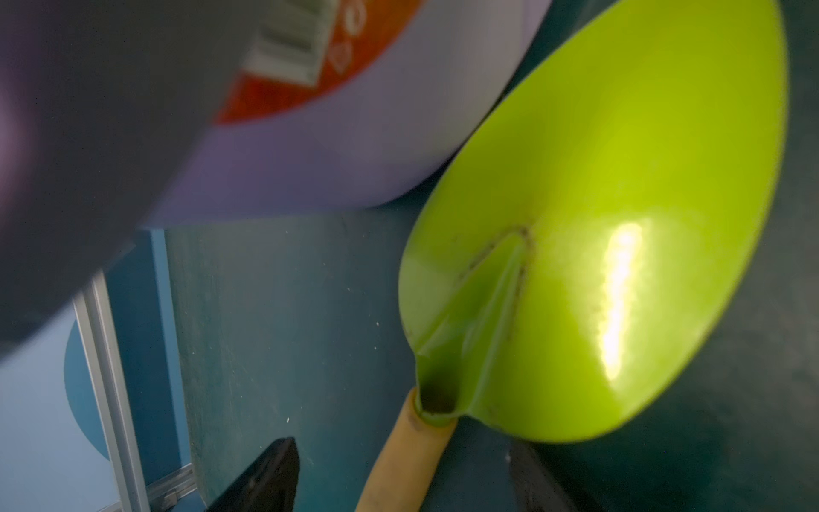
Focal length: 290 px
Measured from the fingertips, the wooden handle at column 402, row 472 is 1.5 centimetres away.
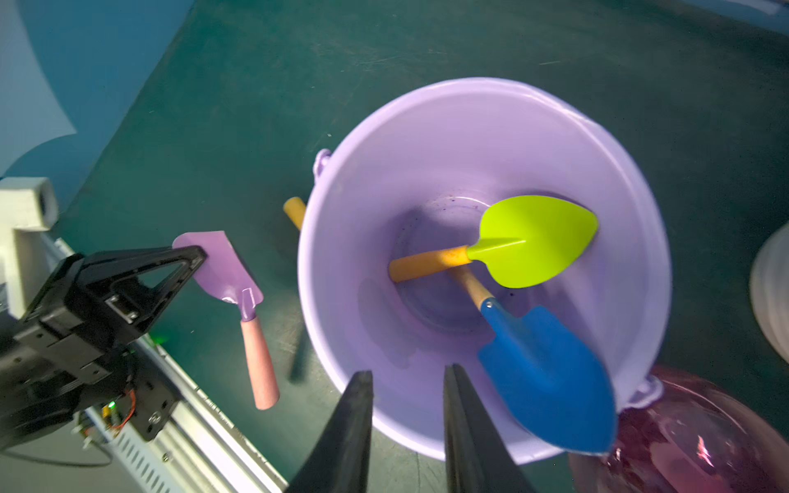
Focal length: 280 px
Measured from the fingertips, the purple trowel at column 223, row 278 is 24.5 centimetres away.
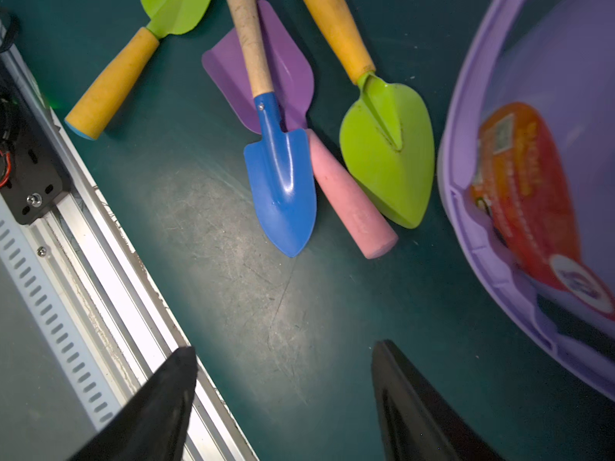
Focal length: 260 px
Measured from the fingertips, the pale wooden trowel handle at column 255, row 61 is 19.5 centimetres away.
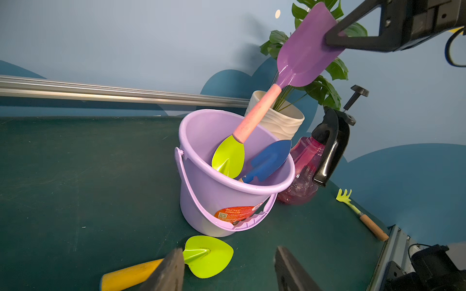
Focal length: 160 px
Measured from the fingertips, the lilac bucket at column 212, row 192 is 12.6 centimetres away.
